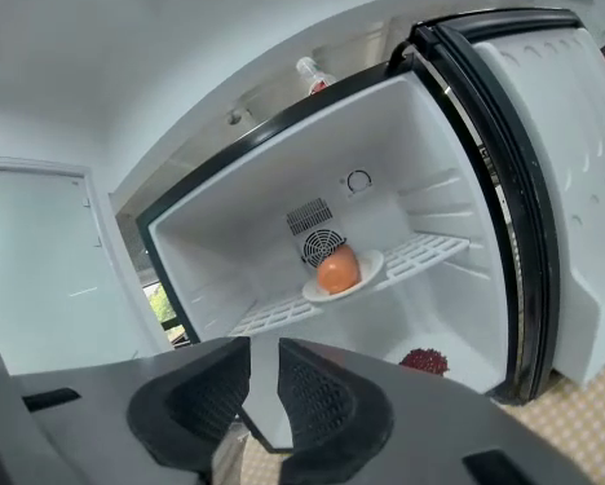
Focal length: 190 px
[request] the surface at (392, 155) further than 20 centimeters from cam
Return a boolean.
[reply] true
